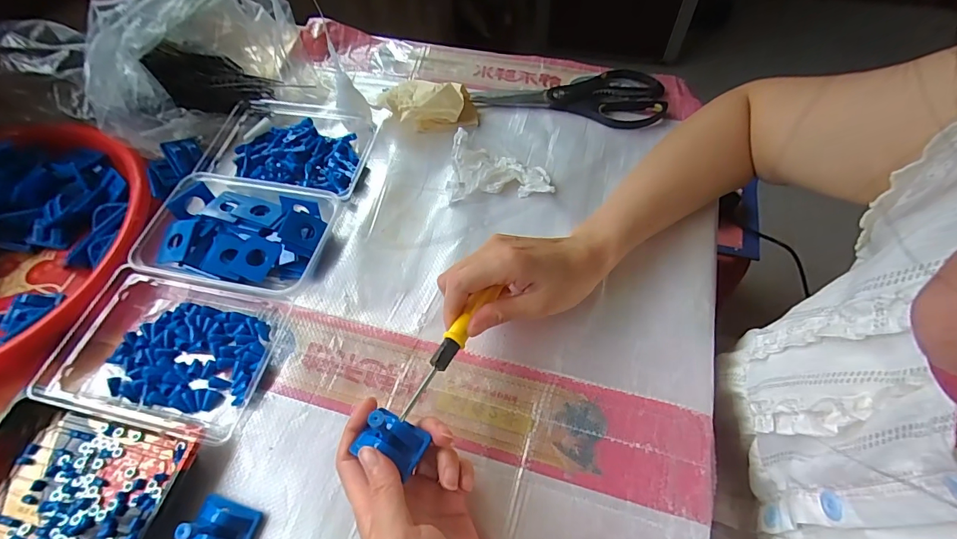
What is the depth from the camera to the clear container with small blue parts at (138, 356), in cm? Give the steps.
Edges: (64, 339), (257, 387)
Physical size parallel to the image plane ~ 16.5 cm
Size in pixels = sqrt((257 - 64)**2 + (387 - 339)**2) = 199 px
Focal length ~ 430 px
Depth = focal length * physical size / size in pixels = 430 * 16.5 / 199 = 35.7 cm
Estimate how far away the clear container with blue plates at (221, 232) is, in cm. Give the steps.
Edges: (151, 220), (321, 251)
Physical size parallel to the image plane ~ 16.4 cm
Size in pixels = sqrt((321 - 151)**2 + (251 - 220)**2) = 173 px
Depth = focal length * physical size / size in pixels = 430 * 16.4 / 173 = 40.8 cm
